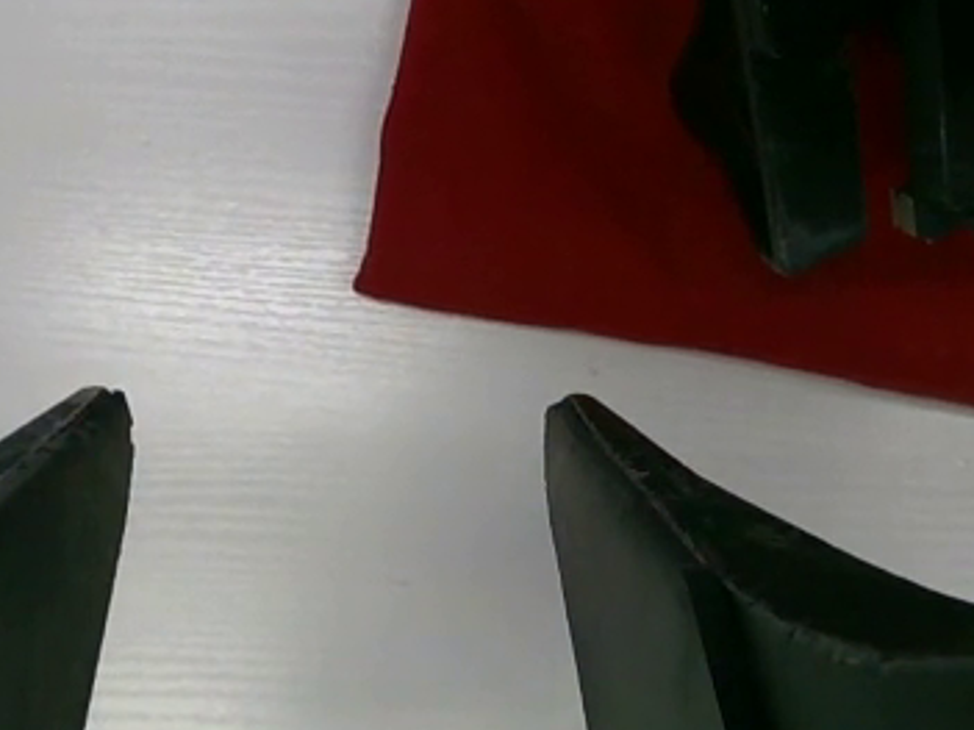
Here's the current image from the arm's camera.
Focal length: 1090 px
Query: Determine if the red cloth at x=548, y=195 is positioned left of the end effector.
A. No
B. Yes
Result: A.
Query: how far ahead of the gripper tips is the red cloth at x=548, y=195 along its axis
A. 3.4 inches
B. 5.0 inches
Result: B.
